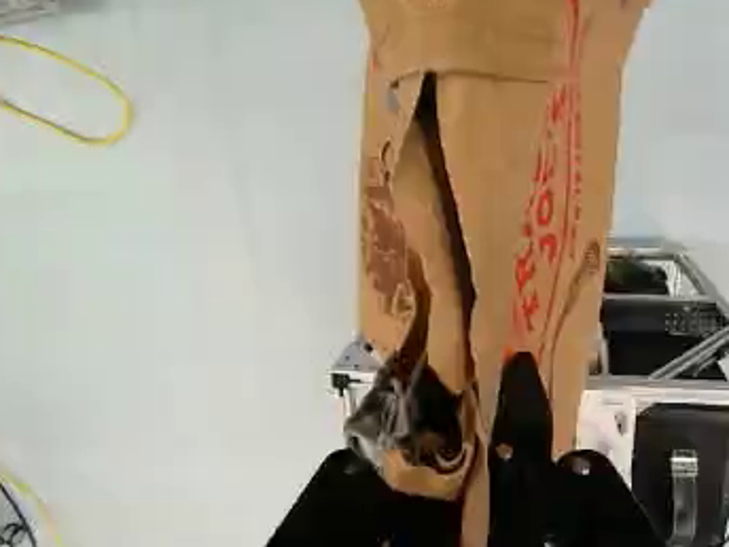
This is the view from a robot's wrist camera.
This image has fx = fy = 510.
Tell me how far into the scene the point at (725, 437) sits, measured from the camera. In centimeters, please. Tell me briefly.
The z-distance from the camera to the point at (725, 437) is 53.1 centimeters.

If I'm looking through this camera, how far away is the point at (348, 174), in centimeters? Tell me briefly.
Looking through the camera, the point at (348, 174) is about 116.4 centimeters away.

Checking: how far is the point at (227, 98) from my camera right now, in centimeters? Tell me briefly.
Seen from the camera, the point at (227, 98) lies at a depth of 118.1 centimeters.

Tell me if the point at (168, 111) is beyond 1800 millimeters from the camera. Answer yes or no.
No

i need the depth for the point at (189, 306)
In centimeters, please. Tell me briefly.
The range from the camera to the point at (189, 306) is 143.7 centimeters.

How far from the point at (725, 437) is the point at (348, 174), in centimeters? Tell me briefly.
Between the point at (348, 174) and the point at (725, 437), the distance is 88.3 centimeters.

